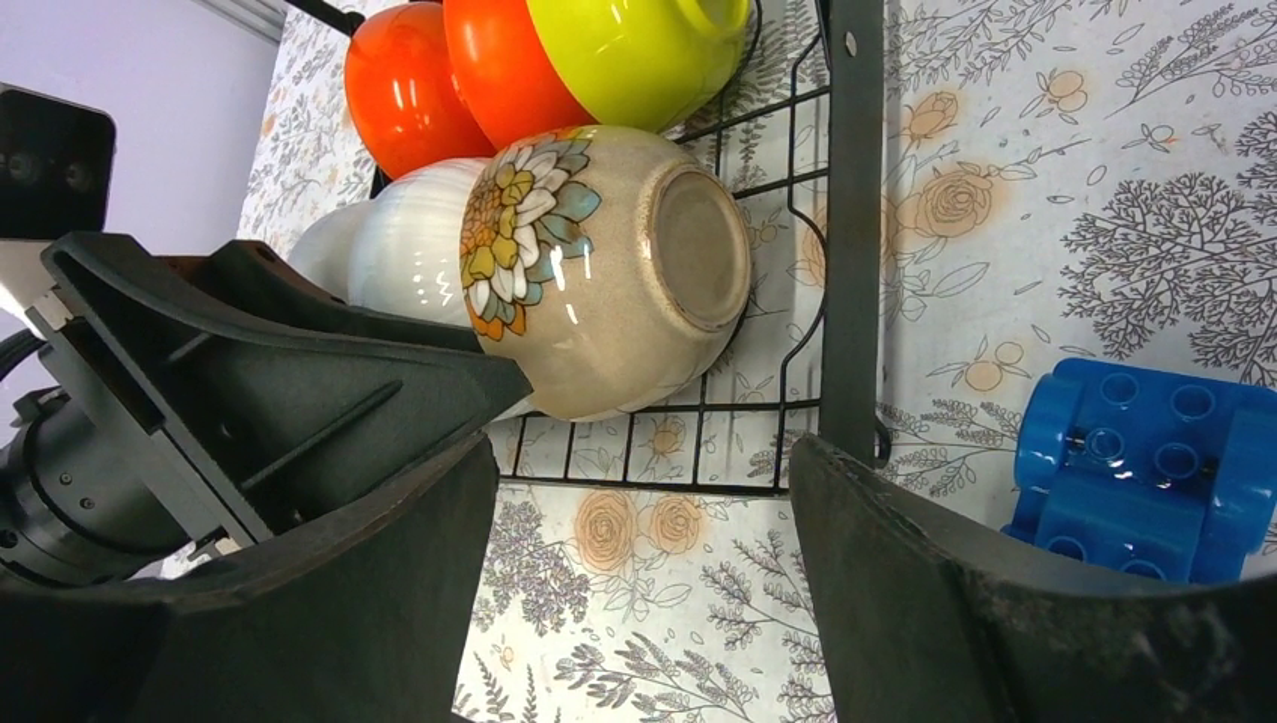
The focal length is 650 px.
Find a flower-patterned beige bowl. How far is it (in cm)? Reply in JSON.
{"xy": [604, 241], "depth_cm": 20.1}
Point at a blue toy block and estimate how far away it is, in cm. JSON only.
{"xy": [1146, 470], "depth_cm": 17.3}
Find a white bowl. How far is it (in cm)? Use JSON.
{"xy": [316, 256], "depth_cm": 29.1}
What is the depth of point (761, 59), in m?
0.313
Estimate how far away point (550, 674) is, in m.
0.316
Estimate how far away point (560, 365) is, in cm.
21.6
